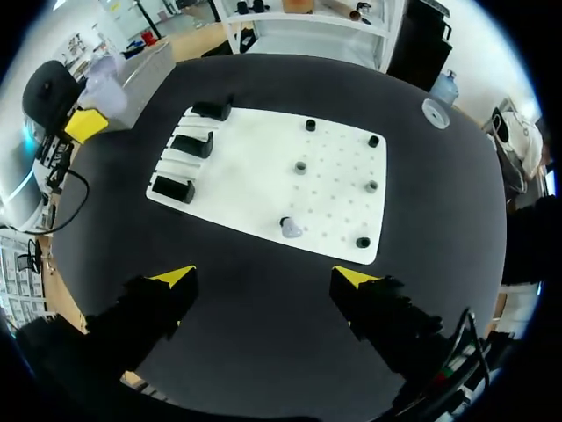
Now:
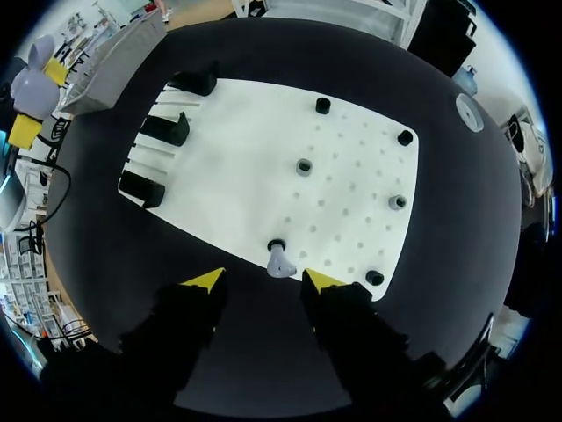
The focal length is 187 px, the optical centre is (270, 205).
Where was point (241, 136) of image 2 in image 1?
[253, 150]
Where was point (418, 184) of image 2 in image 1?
[389, 173]
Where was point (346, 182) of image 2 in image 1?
[331, 176]
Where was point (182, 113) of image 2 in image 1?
[210, 133]
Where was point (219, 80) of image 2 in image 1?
[232, 109]
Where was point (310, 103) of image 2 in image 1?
[301, 124]
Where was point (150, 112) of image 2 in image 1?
[177, 133]
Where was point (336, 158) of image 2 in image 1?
[323, 161]
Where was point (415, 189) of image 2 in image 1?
[386, 177]
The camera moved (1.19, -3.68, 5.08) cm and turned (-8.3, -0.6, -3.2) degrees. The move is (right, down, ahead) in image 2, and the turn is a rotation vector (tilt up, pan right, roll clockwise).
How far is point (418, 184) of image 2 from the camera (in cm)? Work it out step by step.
In image 1: (389, 173)
Lens distortion: too large to triangulate
Depth ≈ 13.0 cm
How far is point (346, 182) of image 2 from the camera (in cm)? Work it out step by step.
In image 1: (331, 176)
Lens distortion: too large to triangulate
Depth ≈ 13.5 cm
